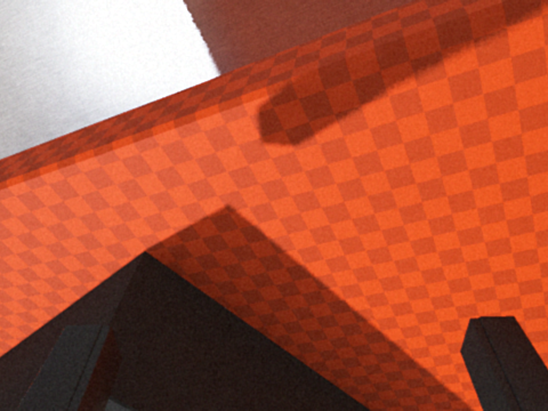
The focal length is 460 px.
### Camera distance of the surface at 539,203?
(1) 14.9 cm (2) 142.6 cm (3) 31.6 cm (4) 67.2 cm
1

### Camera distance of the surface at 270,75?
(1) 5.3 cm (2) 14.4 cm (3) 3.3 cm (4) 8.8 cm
2

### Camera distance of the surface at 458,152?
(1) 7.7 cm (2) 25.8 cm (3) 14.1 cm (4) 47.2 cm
3

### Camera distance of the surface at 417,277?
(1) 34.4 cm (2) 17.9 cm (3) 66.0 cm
2

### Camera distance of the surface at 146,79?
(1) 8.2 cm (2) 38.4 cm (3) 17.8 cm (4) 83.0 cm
4

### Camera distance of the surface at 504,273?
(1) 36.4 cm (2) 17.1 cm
2

